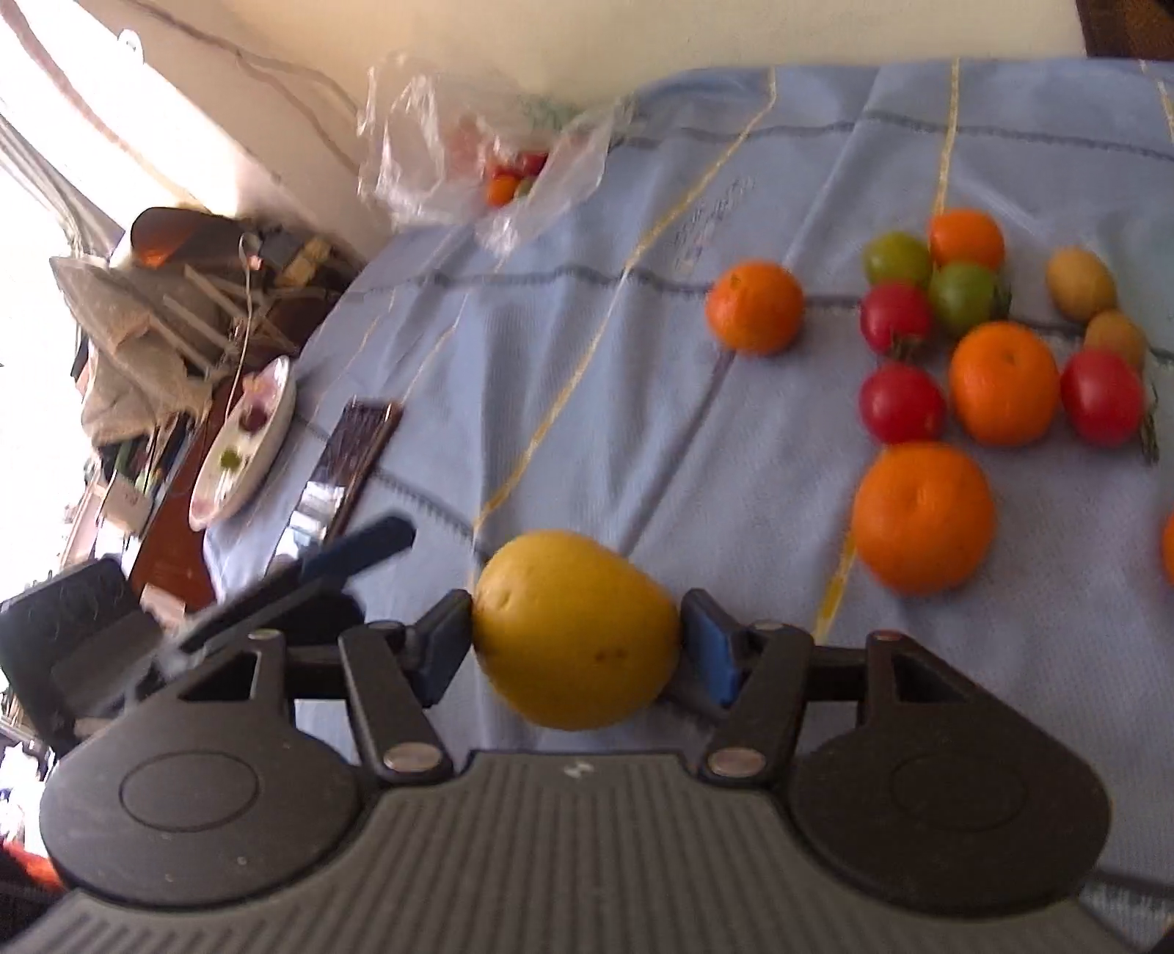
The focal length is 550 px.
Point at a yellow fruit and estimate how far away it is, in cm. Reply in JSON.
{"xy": [577, 637], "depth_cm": 11.6}
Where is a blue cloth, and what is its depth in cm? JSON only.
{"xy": [719, 468], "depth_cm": 19.3}
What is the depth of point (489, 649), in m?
0.122
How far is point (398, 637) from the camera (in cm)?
9.5
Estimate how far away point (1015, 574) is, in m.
0.114
